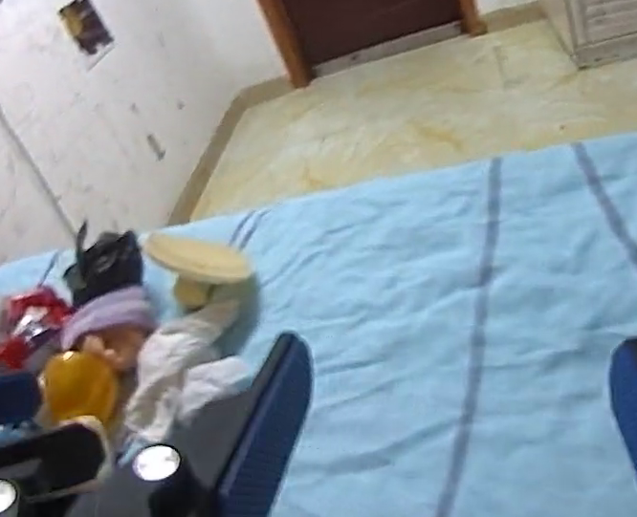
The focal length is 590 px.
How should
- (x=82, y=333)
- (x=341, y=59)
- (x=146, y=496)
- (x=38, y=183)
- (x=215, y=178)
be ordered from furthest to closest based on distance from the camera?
1. (x=341, y=59)
2. (x=215, y=178)
3. (x=38, y=183)
4. (x=82, y=333)
5. (x=146, y=496)

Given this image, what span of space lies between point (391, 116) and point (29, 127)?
126.8 cm

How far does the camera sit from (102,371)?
11.39 inches

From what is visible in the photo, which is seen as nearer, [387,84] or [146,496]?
[146,496]

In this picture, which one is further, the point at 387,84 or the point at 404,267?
the point at 387,84

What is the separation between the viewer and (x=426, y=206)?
0.307m

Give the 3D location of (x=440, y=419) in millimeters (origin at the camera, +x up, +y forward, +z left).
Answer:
(-62, 216, -44)

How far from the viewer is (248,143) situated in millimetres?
2432

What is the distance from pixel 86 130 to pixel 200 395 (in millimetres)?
1636

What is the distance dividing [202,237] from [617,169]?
0.262 meters

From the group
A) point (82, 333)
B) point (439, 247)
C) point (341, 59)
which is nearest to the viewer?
point (439, 247)

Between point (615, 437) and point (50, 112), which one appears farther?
point (50, 112)

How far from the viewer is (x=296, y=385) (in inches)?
4.47

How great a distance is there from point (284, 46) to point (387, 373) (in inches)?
99.08

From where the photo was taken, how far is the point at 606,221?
0.808ft

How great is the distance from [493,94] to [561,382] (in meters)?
1.910

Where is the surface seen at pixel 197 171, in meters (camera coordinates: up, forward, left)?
(0.328, 2.263, 0.481)

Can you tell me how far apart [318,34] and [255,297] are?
2455 millimetres

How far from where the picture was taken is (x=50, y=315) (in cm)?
36.1

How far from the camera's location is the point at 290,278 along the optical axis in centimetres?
32.1

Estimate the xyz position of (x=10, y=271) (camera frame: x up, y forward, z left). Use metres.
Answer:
(-0.018, 0.498, 0.291)

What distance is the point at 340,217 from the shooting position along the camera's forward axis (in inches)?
13.22

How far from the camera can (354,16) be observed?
2.468 m
